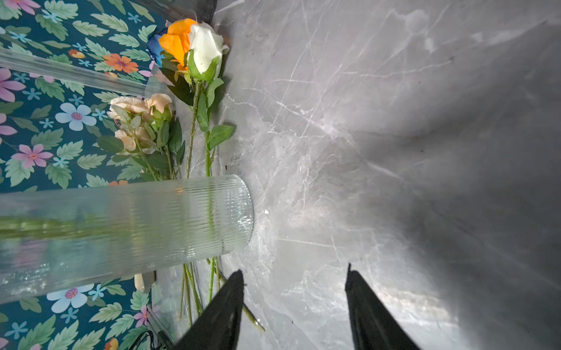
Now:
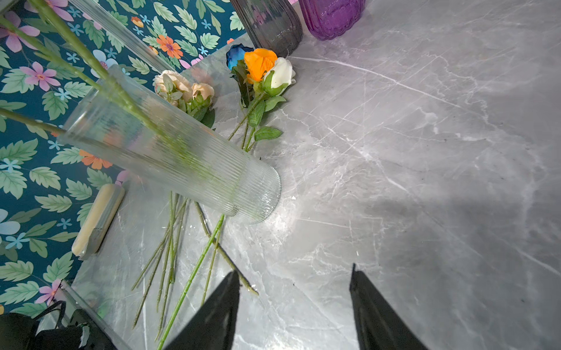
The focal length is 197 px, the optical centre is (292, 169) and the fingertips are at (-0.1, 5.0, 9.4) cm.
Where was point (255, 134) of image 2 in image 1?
[208, 142]
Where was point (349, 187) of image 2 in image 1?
[320, 187]
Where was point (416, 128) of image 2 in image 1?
[394, 54]
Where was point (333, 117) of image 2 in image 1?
[278, 83]
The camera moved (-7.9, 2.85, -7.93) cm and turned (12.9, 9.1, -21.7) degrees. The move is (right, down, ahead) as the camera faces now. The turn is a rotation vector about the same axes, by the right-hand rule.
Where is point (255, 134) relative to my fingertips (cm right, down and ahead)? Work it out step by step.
In image 1: (208, 142)
Lens distortion: small
Without the rotation = (208, 142) rotated by (-12.9, -9.1, 21.7) degrees = (180, 148)
Parallax in x = 180 − 255 = -75 px
Pixels from centre = 180 − 292 = -112 px
Depth = (focal length × move right − pixels from centre × move ahead) / parallax = (197 × (-7.9) − (-112) × (-7.93)) / (-75) = (-1556.3 − 888.16) / (-75) = -2444.46 / (-75) = 32.6 cm
Right of the camera ≈ -6.2 cm
Down from the camera ≈ -5.4 cm
Offset = (right, down, depth) − fingertips = (-6.2, -5.4, 32.6) − (-0.1, 5.0, 9.4) = (-6.1, -10.4, 23.2) cm
Would closing now pinch that exact spot? no
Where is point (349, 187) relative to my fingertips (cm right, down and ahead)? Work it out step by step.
In image 1: (320, 187)
Lens distortion: small
Without the rotation = (320, 187) rotated by (-12.9, -9.1, 21.7) degrees = (272, 236)
Parallax in x = 272 − 349 = -77 px
Pixels from centre = 272 − 292 = -20 px
Depth = (focal length × move right − pixels from centre × move ahead) / parallax = (197 × (-7.9) − (-20) × (-7.93)) / (-77) = (-1556.3 − 158.6) / (-77) = -1714.9 / (-77) = 22.3 cm
Right of the camera = (x − centre x) × depth / focal length = (349 − 292) × 22.3 / 197 = 6.5 cm
Down from the camera = (y − centre y) × depth / focal length = (187 − 169) × 22.3 / 197 = 2.0 cm
Offset = (right, down, depth) − fingertips = (6.5, 2.0, 22.3) − (-0.1, 5.0, 9.4) = (6.6, -3.0, 12.9) cm
Would closing now pinch that exact spot? no
